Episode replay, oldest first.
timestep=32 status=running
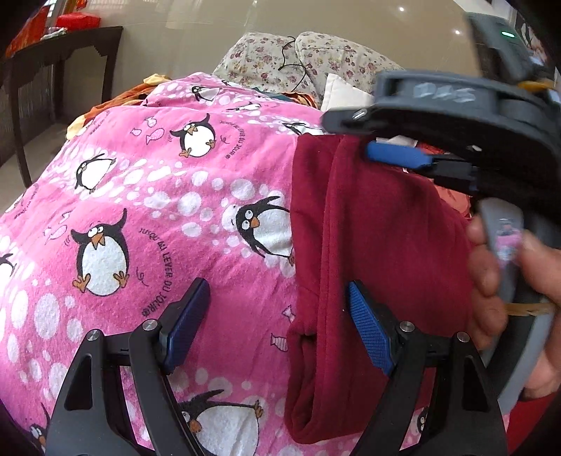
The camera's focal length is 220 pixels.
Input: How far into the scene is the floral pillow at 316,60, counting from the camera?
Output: 609 millimetres
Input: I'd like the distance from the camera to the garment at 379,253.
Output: 123 millimetres
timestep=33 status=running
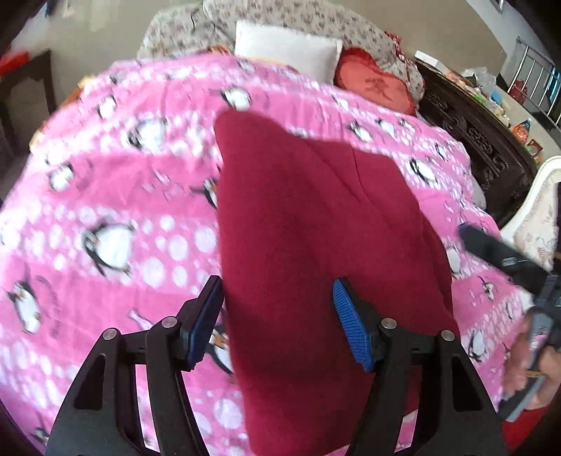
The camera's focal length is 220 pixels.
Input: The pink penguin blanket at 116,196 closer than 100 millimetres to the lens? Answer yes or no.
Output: no
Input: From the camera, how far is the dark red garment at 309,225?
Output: 134 millimetres
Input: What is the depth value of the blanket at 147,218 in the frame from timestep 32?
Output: 121 millimetres
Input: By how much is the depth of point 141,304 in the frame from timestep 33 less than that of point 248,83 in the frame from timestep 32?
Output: 520 millimetres
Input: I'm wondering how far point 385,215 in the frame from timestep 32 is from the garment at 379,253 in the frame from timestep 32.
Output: 27 millimetres
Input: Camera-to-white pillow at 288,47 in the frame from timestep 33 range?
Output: 556 millimetres
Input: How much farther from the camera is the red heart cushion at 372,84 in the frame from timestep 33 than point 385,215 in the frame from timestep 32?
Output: 529 millimetres
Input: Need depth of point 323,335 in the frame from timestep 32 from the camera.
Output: 97 millimetres
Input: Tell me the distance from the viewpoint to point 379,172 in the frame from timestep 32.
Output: 147 millimetres
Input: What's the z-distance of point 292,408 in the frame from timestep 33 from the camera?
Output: 84 millimetres
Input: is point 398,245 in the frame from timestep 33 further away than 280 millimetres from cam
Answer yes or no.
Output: no
